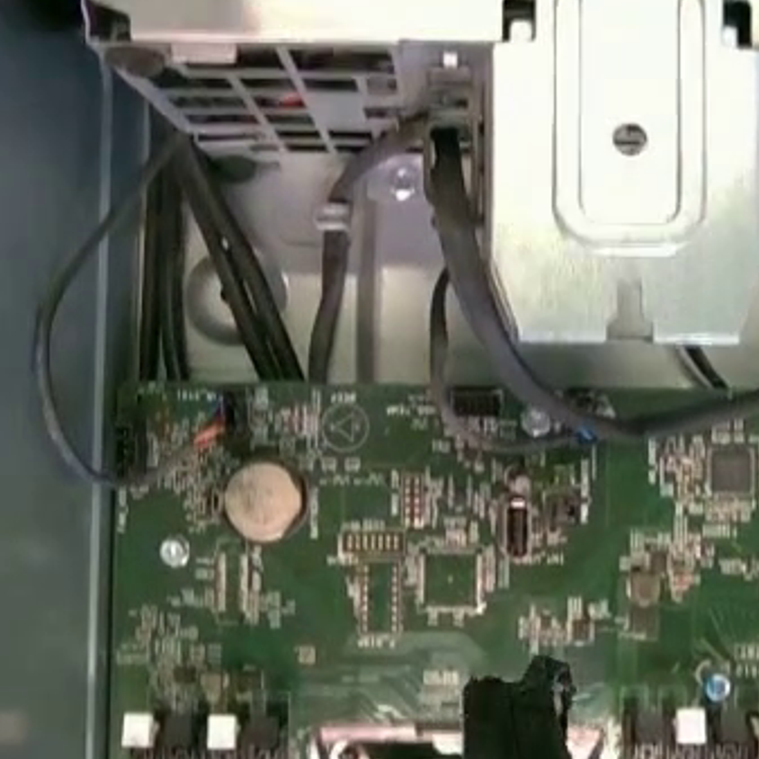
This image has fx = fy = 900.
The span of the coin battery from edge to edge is 0.021 m.
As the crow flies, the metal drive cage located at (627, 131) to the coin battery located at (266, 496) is 0.132 m.
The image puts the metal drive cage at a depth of 0.161 m.
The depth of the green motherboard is 0.238 m.
